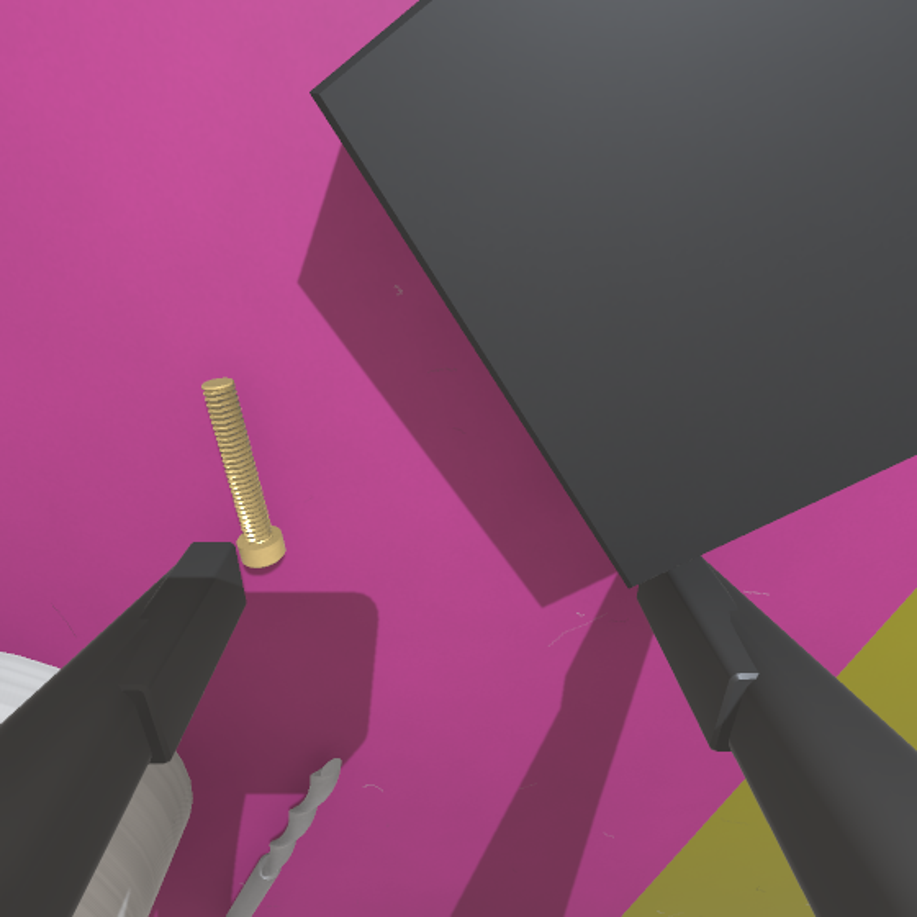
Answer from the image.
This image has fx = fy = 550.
The box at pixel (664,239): nearer than 10 cm to the end effector's fingertips?
[1] No
[2] Yes

[2] Yes

Am I closer to the bolt or to the drill bit?
[1] the bolt
[2] the drill bit

[1] the bolt

Measured only along the gripper's pointing direction, how far away from the fingertips is the spot at pixel (691,742)? I need it in centimeters.

0.5 cm.

How far back from the lens is the spot at pixel (300,654)?
[1] 11.6 cm
[2] 4.9 cm
[3] 7.5 cm
[4] 3.2 cm

[1] 11.6 cm

